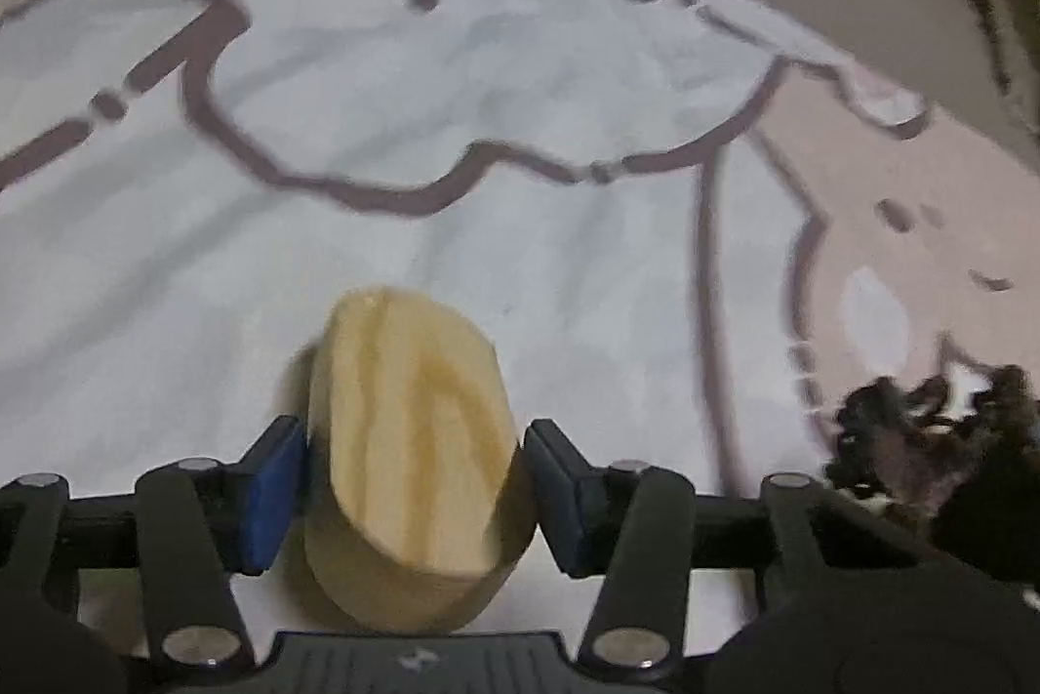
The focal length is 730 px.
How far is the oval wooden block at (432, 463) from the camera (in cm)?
14.5
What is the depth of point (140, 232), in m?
0.205
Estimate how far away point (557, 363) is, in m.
0.221
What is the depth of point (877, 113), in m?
0.401
